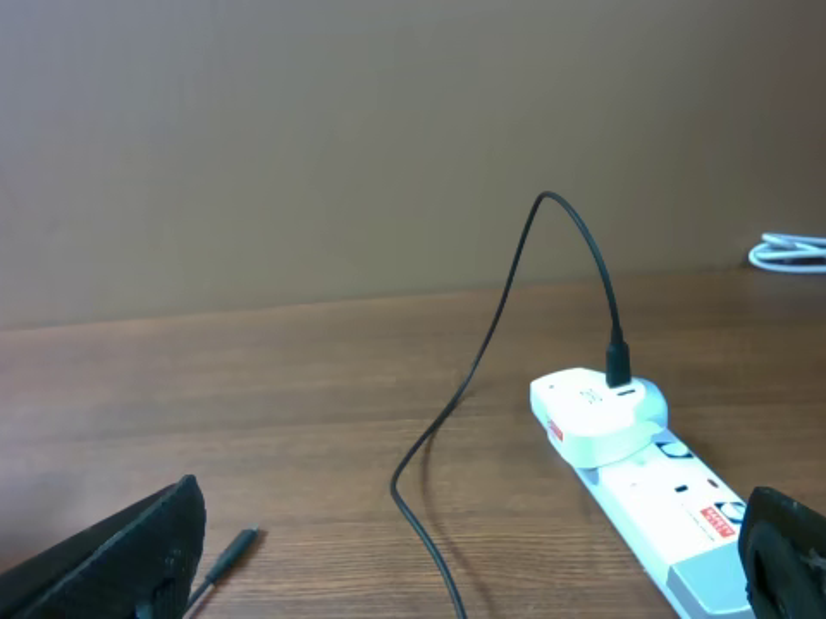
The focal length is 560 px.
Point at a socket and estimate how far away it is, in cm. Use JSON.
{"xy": [668, 501], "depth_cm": 29.6}
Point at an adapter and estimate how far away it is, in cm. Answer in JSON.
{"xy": [599, 413], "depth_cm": 31.9}
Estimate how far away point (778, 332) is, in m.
0.49
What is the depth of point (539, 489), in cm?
34.7
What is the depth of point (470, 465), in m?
0.37
